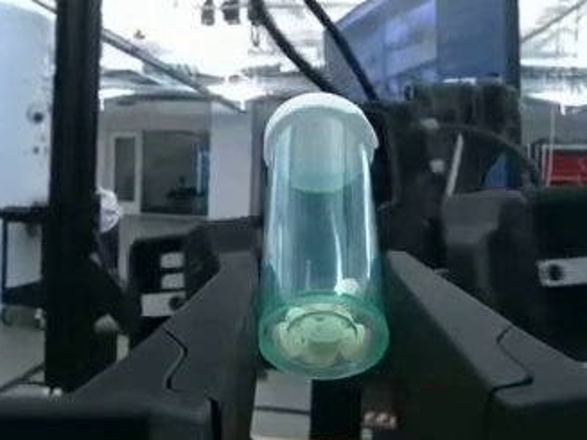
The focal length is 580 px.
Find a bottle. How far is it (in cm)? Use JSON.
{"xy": [320, 237], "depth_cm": 10.0}
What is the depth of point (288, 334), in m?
0.093
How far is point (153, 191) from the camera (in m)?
4.707
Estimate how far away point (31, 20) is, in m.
3.935
